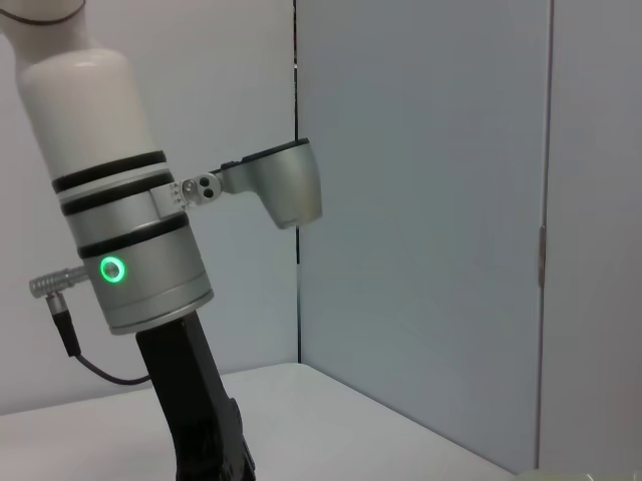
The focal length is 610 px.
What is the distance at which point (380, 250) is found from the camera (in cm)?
65.5

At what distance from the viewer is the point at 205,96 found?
0.734m

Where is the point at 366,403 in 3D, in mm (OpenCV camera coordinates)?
(43, 179, 674)

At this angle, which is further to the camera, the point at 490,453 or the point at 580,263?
the point at 490,453

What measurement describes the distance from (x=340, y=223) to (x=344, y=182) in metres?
0.050

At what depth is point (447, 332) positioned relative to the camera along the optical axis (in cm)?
57.2

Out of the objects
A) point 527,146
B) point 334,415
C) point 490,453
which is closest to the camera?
point 527,146

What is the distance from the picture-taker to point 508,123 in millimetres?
491

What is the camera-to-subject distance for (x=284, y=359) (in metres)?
0.822

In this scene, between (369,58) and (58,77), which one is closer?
(58,77)

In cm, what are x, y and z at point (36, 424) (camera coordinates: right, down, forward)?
(-29.4, 18.5, 62.0)

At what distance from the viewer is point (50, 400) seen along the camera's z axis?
27.10 inches

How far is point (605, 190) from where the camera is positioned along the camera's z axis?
0.424m

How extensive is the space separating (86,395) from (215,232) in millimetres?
239

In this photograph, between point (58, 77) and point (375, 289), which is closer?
point (58, 77)

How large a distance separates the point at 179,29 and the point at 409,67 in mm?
290

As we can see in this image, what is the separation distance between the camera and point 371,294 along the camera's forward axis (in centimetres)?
67.4

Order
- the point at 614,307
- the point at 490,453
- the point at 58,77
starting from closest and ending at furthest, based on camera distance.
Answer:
the point at 58,77 → the point at 614,307 → the point at 490,453

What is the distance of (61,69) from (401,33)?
386mm

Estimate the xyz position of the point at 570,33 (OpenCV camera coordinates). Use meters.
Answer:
(0.173, -0.149, 0.437)

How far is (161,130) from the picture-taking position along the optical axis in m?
0.715

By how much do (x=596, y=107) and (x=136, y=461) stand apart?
1.540 feet

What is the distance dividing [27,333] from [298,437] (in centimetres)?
32.4
